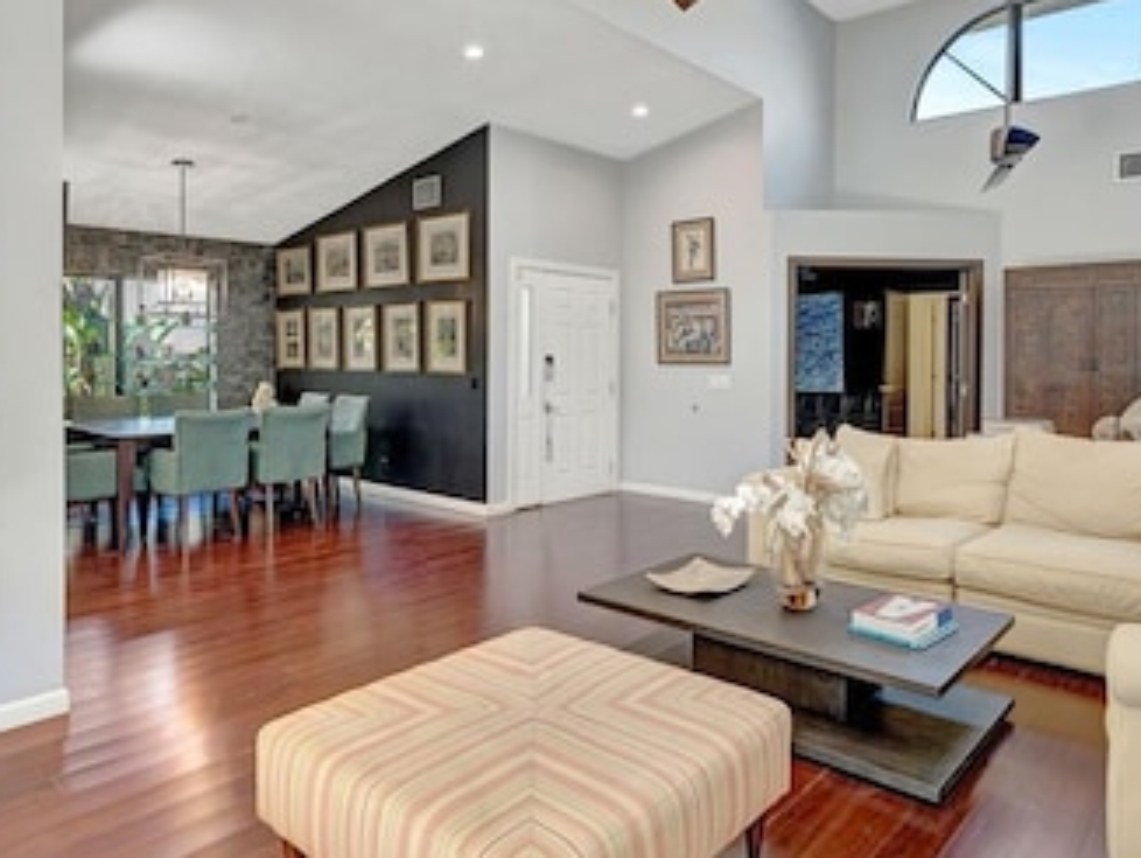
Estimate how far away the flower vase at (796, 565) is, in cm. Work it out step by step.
Edges: (800, 530), (800, 613)
True span ≈ 29.3 cm
Apparent span = 613 - 530 = 83 px
Focal length ≈ 820 px
Distance from the camera = focal length * true span / apparent span = 820 * 29.3 / 83 = 289.5 cm
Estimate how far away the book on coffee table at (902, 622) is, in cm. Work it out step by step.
Edges: (853, 611), (954, 631)
True span ≈ 33.2 cm
Apparent span = sqrt((954 - 853)^2 + (631 - 611)^2) = 103 px
Distance from the camera = focal length * true span / apparent span = 820 * 33.2 / 103 = 264.3 cm
